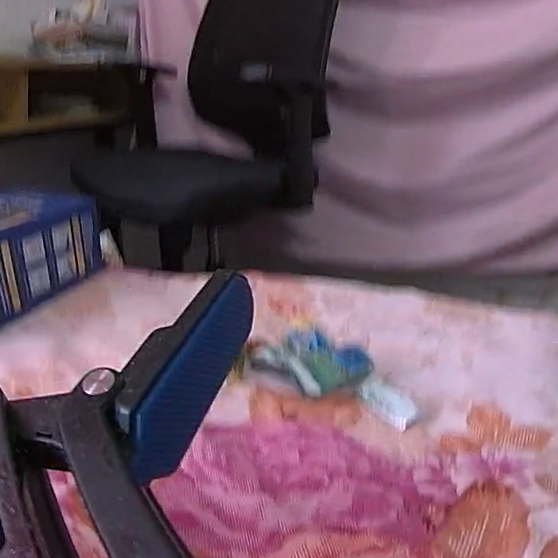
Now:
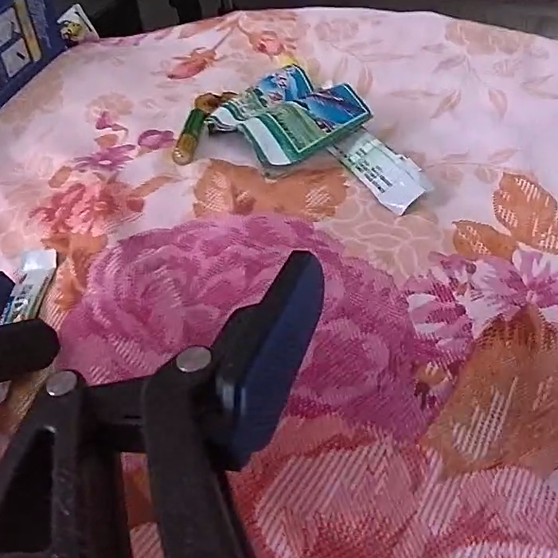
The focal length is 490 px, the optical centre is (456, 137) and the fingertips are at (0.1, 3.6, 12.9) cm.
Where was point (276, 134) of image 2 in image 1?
[308, 373]
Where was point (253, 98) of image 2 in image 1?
[286, 347]
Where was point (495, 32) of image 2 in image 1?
[462, 307]
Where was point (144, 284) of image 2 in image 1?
[224, 455]
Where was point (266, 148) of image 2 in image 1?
[302, 381]
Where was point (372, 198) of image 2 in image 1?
[381, 418]
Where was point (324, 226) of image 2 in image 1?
[350, 433]
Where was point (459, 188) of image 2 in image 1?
[441, 413]
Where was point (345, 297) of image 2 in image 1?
[371, 469]
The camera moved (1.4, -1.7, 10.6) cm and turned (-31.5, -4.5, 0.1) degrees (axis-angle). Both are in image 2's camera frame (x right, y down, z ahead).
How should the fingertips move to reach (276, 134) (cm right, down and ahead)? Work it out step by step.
Match in image 1: (308, 373)
Lens distortion: too large to triangulate
Depth ≈ 21.0 cm
Right of the camera ≈ -8.1 cm
Down from the camera ≈ -0.1 cm
Offset = (right, down, depth) - fingertips = (-8.1, -0.1, 21.0) - (0.1, 3.6, 12.9) = (-8.2, -3.7, 8.1) cm
Would closing now pinch that exact spot? no
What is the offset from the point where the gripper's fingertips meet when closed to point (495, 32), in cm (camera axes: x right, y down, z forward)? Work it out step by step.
Match in image 1: (462, 307)
Lens distortion: small
With the camera's turn undone = (462, 307) rotated by (31.5, 4.5, -0.1) degrees = (501, 29)
Shift in x = 501 - 495 = 6 px, too small to triangulate
Depth ≈ 35.7 cm
Right of the camera ≈ 2.9 cm
Down from the camera ≈ -7.8 cm
Offset = (right, down, depth) - fingertips = (2.9, -7.8, 35.7) - (0.1, 3.6, 12.9) = (2.8, -11.4, 22.8) cm
Would closing now pinch that exact spot? no
